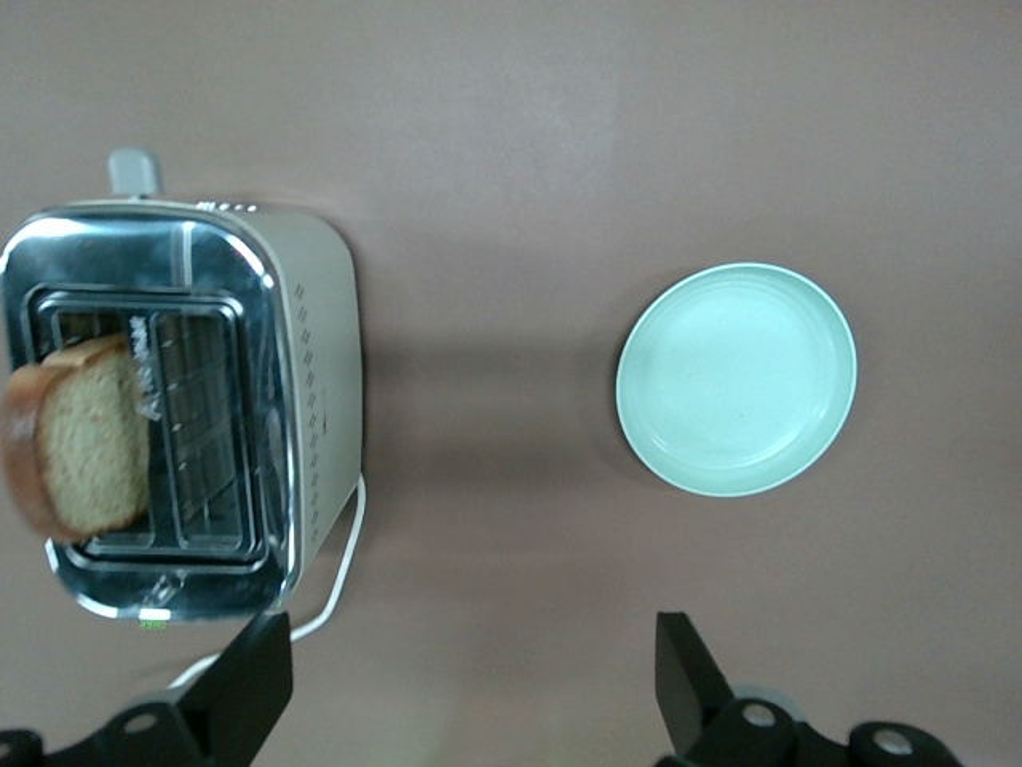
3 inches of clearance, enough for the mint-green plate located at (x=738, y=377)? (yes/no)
No
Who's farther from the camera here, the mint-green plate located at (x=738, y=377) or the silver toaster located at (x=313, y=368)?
The mint-green plate is the farther one.
